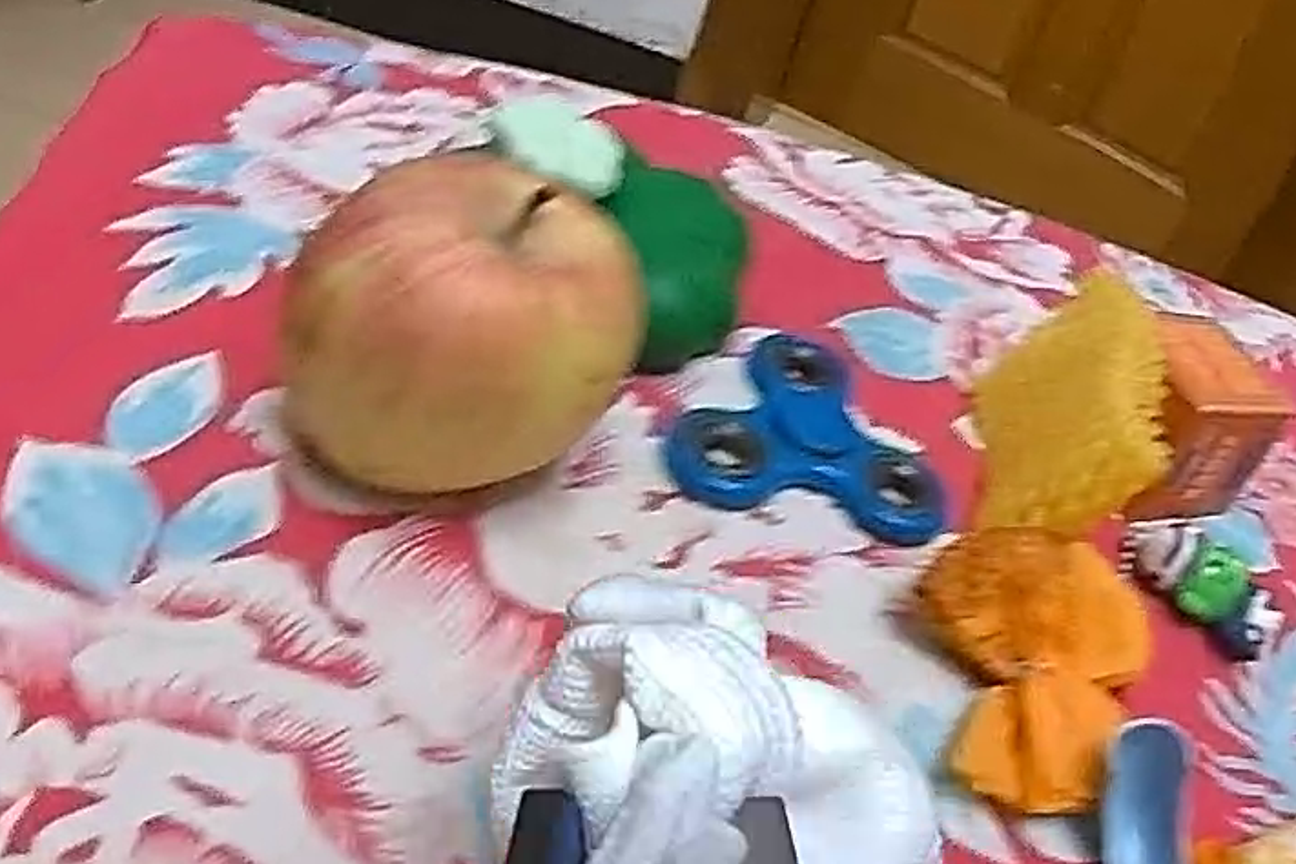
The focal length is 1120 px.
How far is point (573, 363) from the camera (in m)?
0.21
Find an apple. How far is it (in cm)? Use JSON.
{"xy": [462, 307], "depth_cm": 19.8}
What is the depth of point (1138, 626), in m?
0.24
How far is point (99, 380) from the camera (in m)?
0.24
